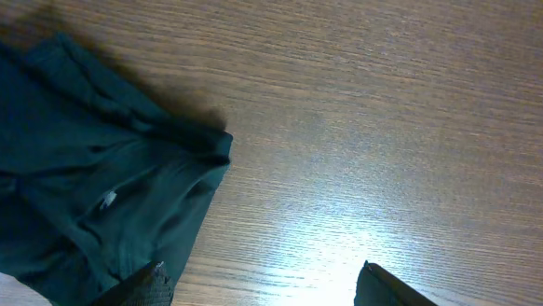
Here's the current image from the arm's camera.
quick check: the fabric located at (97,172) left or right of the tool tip left
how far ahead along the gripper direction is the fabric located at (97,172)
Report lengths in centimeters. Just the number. 12.7
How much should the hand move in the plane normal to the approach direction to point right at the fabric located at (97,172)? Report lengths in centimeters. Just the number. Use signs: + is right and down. -12.3, 2.4
